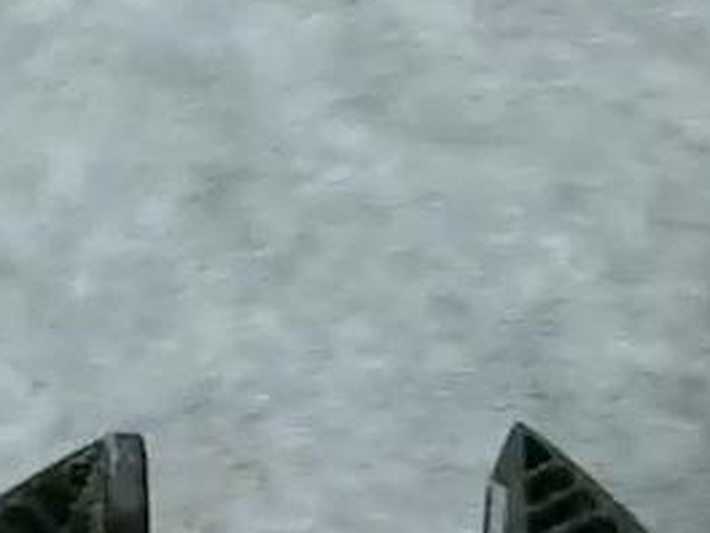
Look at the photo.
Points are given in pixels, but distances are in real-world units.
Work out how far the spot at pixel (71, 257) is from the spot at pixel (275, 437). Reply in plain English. The spot at pixel (71, 257) and the spot at pixel (275, 437) sit about 6.4 cm from each other.
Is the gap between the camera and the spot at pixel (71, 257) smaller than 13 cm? No
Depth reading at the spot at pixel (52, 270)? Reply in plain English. The estimated depth of the spot at pixel (52, 270) from the camera is 28.1 cm.
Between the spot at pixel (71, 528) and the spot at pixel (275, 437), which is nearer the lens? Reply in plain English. Of the spot at pixel (71, 528) and the spot at pixel (275, 437), the one nearer the lens is the spot at pixel (71, 528).
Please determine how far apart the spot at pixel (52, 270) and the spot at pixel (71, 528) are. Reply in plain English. Measured in 3D, the distance from the spot at pixel (52, 270) to the spot at pixel (71, 528) is 17.3 cm.
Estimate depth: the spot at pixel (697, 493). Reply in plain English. The distance from the camera to the spot at pixel (697, 493) is 27.3 cm.
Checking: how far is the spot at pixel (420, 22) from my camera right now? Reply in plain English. The z-distance from the camera to the spot at pixel (420, 22) is 27.9 cm.
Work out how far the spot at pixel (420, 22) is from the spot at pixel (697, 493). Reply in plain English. The distance of the spot at pixel (420, 22) from the spot at pixel (697, 493) is about 11.8 cm.
